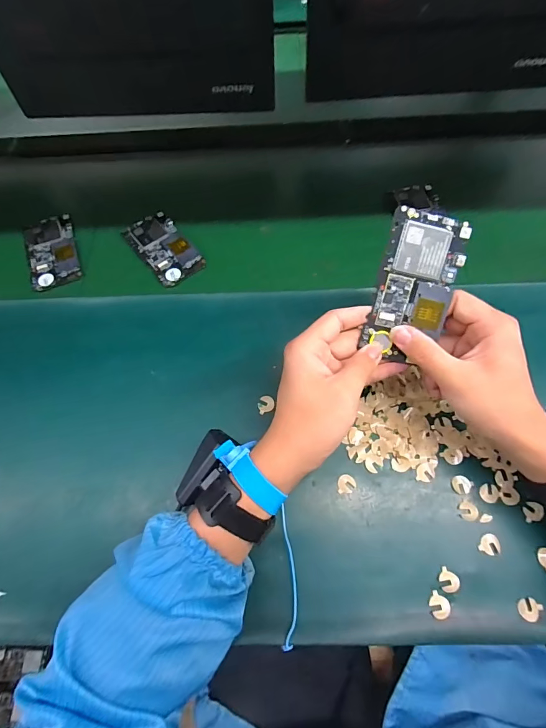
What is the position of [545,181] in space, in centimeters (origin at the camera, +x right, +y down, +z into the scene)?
(51.6, -34.6, 69.4)

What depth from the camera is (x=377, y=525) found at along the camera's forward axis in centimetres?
35.0

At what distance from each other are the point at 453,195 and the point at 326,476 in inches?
26.80

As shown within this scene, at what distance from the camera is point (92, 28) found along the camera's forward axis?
52.0cm

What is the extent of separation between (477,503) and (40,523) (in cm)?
42.9

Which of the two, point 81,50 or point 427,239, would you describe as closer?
point 427,239

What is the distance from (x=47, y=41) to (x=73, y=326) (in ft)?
1.369

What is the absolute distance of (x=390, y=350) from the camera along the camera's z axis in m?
0.326

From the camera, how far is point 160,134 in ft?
2.286

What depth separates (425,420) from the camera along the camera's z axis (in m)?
0.384

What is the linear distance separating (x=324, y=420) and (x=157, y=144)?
67.7 centimetres

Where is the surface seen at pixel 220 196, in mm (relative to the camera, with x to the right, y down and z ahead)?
(-105, -334, 729)

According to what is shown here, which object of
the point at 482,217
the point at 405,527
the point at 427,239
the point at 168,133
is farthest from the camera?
the point at 168,133

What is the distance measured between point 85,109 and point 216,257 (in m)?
0.344

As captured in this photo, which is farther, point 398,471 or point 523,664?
point 523,664

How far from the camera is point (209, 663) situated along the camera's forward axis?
29.3 cm

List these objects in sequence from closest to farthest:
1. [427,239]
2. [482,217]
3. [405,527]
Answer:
[427,239], [405,527], [482,217]

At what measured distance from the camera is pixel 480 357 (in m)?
0.291

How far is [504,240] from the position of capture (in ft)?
1.658

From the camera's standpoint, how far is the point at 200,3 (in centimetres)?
52.0

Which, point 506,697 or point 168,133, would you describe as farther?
point 168,133

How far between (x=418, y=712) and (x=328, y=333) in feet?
1.369

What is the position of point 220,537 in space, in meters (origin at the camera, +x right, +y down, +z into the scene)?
(-0.041, 0.137, 0.289)
